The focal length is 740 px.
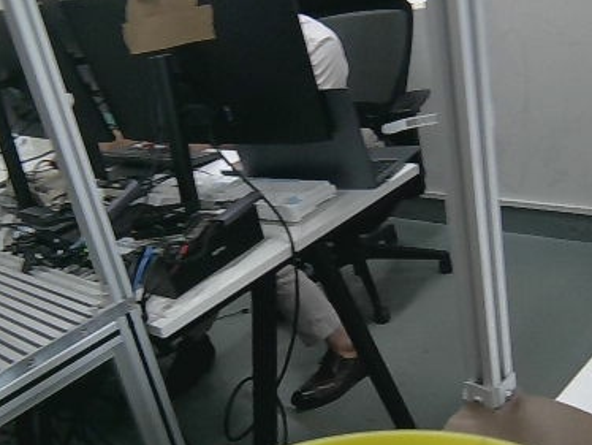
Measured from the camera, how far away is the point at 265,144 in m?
1.46

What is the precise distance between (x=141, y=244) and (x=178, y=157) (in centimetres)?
25.4

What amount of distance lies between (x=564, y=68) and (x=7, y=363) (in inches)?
83.60

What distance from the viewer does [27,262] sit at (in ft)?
4.17

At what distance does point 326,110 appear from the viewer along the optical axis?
1376 mm

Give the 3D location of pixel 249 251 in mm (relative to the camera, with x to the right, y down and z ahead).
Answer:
(-82, 51, 1308)

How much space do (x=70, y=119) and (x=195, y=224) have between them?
33.5cm

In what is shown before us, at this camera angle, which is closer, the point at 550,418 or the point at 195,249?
the point at 550,418

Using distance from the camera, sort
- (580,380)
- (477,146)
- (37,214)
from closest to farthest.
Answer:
(477,146)
(580,380)
(37,214)

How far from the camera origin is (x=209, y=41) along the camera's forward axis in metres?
1.39

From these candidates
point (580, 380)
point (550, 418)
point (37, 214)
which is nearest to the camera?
point (550, 418)

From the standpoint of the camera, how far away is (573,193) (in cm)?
266.4

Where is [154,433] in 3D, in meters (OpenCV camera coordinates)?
(-0.221, 0.329, 1.146)

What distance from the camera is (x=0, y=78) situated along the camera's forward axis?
5.787ft

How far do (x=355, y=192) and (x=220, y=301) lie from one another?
40.8cm

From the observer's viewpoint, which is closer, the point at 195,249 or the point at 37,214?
the point at 195,249

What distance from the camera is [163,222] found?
125.1 centimetres

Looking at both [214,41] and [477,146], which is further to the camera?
[214,41]

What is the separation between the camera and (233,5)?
1.32 metres

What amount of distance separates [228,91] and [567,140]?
62.98 inches

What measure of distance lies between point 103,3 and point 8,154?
0.49 m

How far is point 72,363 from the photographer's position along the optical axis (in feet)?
3.34

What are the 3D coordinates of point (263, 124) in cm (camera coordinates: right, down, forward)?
(-6.1, -18.7, 143.4)
